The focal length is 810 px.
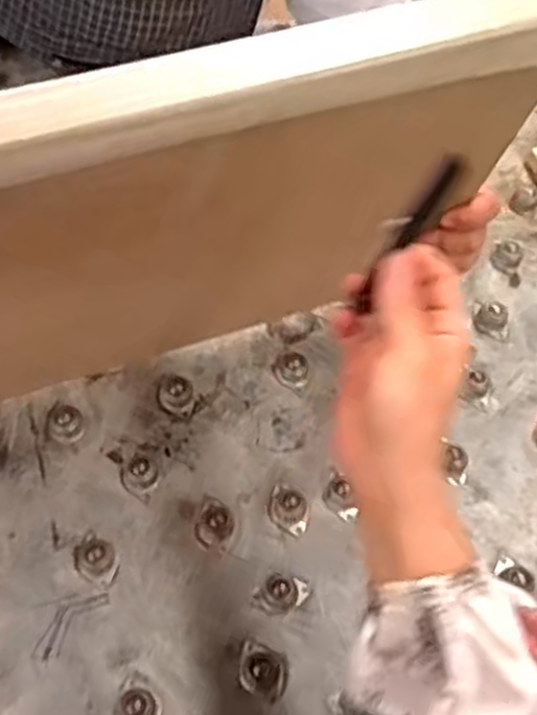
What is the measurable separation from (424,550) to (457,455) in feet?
0.967

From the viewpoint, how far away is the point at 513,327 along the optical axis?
2.510ft

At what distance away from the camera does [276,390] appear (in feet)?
2.326

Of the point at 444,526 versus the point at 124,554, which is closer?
the point at 444,526

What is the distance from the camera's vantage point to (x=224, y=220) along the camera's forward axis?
0.521m

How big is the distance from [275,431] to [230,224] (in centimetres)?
22.0

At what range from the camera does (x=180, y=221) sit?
1.642 ft

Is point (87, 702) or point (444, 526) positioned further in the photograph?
point (87, 702)

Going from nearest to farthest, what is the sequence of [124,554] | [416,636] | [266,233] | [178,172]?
[416,636]
[178,172]
[266,233]
[124,554]

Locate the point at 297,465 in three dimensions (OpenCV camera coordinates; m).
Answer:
(0.024, 0.092, 0.669)

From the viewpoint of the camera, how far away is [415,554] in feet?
1.285

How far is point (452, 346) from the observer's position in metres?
0.415

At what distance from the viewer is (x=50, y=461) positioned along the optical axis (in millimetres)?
655

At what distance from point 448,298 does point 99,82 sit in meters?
0.207

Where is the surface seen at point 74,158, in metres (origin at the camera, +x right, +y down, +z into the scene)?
(-0.097, -0.098, 0.410)

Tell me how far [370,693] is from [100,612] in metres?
0.259

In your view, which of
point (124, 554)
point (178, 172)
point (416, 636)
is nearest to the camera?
point (416, 636)

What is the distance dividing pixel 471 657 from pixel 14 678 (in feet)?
1.155

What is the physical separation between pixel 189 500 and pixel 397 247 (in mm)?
313

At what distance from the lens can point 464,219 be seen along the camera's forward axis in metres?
0.640

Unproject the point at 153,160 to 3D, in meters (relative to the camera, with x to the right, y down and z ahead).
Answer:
(-0.061, -0.101, 0.432)

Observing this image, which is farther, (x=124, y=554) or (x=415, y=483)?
(x=124, y=554)

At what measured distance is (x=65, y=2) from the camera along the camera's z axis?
0.740m
